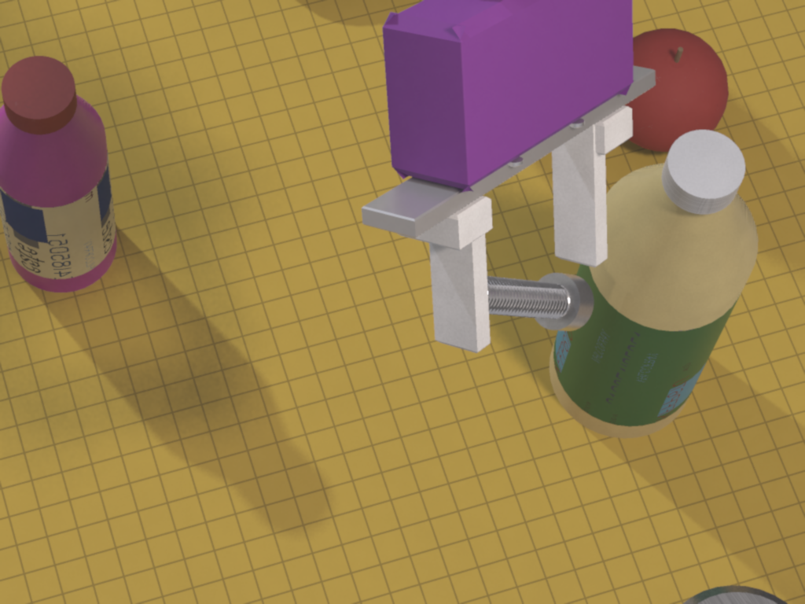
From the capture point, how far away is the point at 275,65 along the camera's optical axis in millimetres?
1074

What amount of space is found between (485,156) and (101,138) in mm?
341

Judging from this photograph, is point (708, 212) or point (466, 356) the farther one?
point (466, 356)

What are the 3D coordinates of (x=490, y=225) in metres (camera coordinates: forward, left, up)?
(0.644, -0.026, 0.023)

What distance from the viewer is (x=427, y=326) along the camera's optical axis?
3.349 ft

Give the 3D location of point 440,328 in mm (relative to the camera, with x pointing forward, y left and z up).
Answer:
(666, -12, -8)

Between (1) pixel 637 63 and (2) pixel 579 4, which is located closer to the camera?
(2) pixel 579 4

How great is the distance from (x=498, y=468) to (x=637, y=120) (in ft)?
0.589

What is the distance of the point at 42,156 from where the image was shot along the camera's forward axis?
91.1 cm

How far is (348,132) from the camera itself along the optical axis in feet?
3.482

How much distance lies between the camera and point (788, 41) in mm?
1102

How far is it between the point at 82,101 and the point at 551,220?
24.6 cm

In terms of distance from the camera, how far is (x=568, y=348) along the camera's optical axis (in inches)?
38.06

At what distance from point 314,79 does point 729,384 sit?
0.251 metres

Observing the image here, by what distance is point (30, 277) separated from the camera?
100.8 cm

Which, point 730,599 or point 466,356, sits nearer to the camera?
point 730,599

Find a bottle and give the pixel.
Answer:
(54,179)

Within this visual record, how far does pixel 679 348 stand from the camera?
91.3 cm
